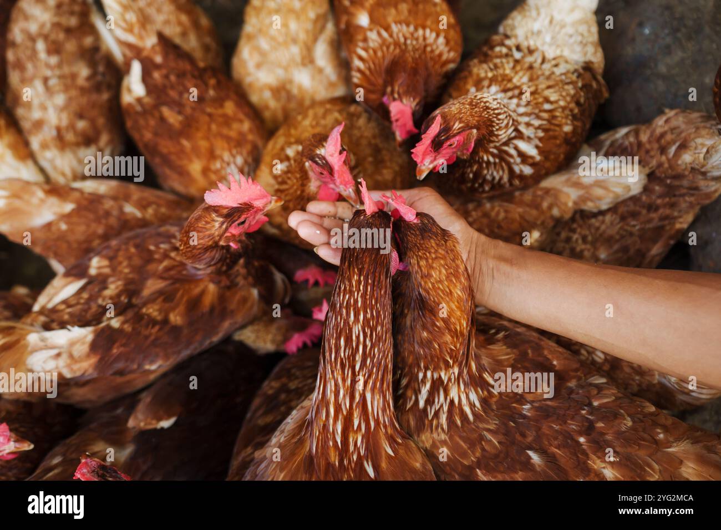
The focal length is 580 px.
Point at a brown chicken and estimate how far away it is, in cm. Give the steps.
Pixel: (348, 386)
Edge pixels: (333, 479), (374, 204)
Size in pixels = sqrt((374 - 333)^2 + (479 - 204)^2) = 278 px
Actual size ≈ 21.0 cm
Distance = focal length * actual size / size in pixels = 580 * 21.0 / 278 = 43.8 cm
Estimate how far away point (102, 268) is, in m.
0.607
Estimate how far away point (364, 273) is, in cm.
42.7
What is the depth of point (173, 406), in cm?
58.1
